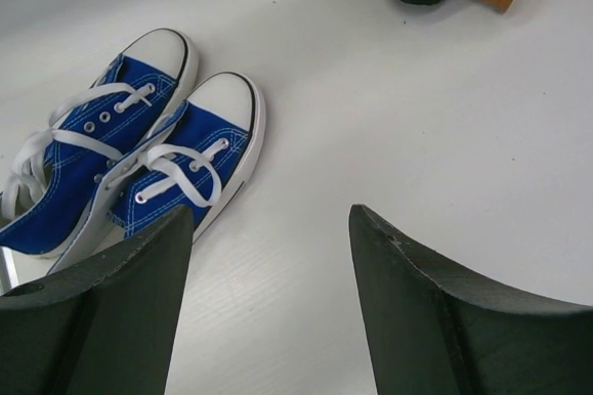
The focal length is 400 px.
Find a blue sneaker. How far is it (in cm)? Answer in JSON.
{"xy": [45, 207], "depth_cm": 31.5}
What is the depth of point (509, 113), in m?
0.379
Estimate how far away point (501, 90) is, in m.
0.388
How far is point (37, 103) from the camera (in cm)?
42.7
